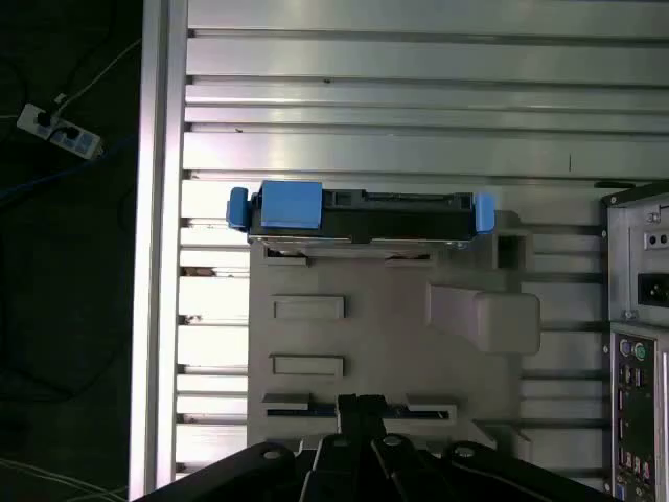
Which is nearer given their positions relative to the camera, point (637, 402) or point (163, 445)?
point (637, 402)

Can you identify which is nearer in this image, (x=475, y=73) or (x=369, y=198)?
(x=369, y=198)

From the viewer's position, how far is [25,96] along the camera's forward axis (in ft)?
3.880

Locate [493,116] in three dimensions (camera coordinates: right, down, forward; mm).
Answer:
(135, -116, 344)

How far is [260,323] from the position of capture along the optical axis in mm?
329

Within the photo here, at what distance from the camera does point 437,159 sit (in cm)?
34.3

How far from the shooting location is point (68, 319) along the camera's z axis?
1.159 meters

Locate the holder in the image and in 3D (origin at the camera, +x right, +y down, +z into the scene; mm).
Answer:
[418, 346], at (69, 72, 330)

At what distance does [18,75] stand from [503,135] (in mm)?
1409

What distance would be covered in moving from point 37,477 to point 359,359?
1.302 meters

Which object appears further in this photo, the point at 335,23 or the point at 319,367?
the point at 335,23

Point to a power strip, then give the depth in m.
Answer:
[58, 126], 1.147 m

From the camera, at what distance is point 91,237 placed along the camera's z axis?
116.6 centimetres

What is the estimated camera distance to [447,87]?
0.345 metres

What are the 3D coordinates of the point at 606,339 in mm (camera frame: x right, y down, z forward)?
(226, 69, 338)

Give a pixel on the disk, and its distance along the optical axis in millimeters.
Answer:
(361, 214), 185 millimeters

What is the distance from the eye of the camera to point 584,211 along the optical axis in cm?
34.1

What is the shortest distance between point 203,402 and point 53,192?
3.661ft

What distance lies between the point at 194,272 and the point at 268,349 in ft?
0.290

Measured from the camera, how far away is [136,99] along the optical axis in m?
1.189
